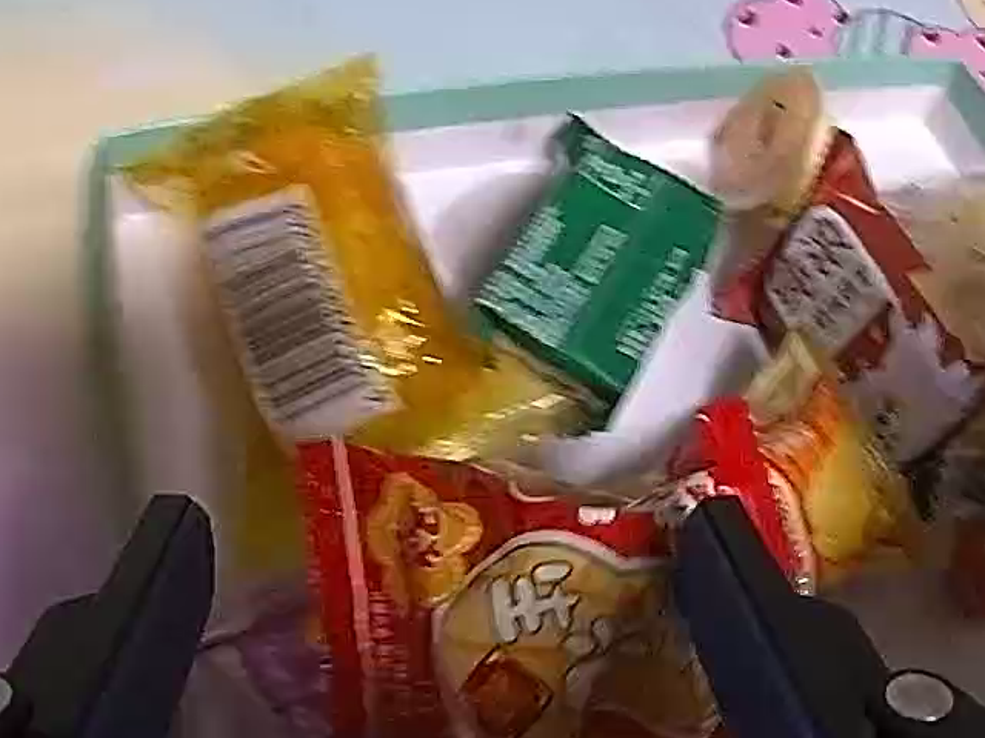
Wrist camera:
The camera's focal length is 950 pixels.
**To widen the gap between the green snack packet seen at <617, 239> and the red snack packet seen at <831, 280>, which way in the picture should the green snack packet seen at <617, 239> be slid, left or right?**
Left.

**Suppose a hand passes sideways just in front of the lens, blocking the green snack packet seen at <617, 239> earlier than the red snack packet seen at <831, 280>. From which side, left or right, did it enter?**
Left.

